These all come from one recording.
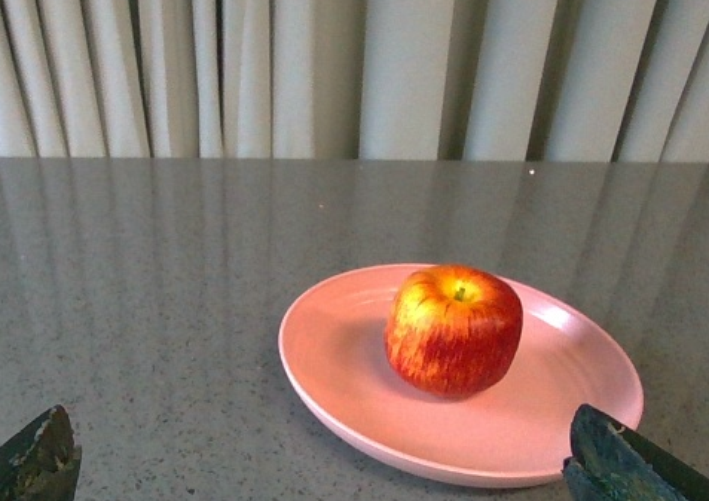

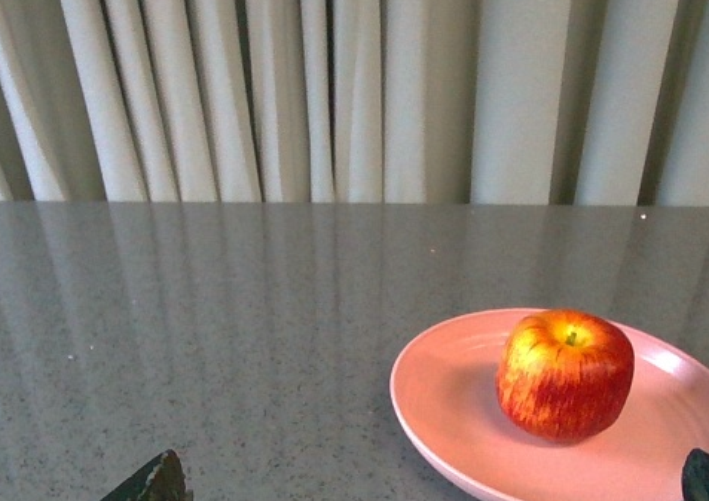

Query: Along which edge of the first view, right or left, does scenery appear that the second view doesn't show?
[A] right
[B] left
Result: [A]
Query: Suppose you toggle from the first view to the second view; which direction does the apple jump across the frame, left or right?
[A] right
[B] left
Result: [A]
